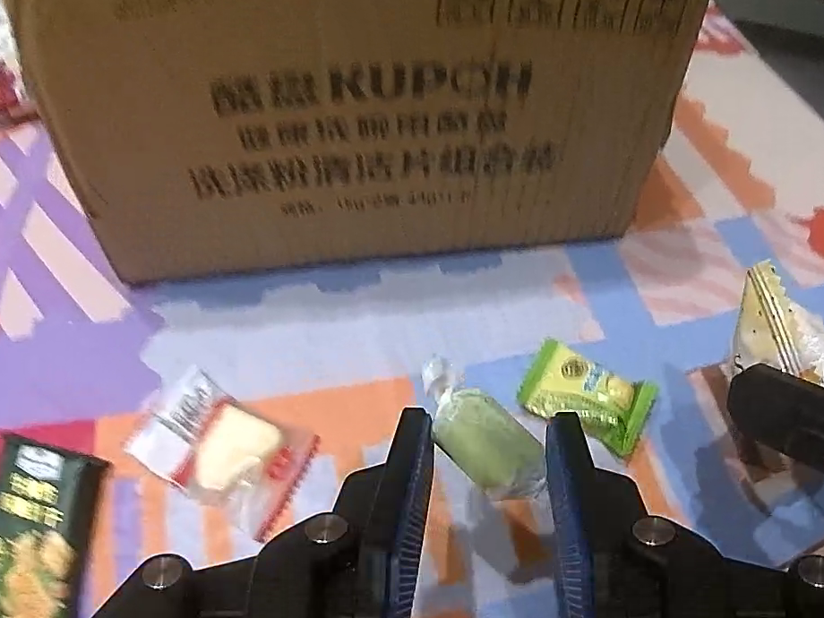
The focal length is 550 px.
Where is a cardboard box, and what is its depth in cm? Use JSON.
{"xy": [362, 65], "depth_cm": 15.4}
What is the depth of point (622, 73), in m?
0.175
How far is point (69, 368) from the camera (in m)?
0.180
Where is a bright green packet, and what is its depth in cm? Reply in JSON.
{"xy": [590, 397], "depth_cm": 18.3}
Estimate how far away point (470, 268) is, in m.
0.235
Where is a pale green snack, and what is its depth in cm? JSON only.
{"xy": [483, 450], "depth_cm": 11.6}
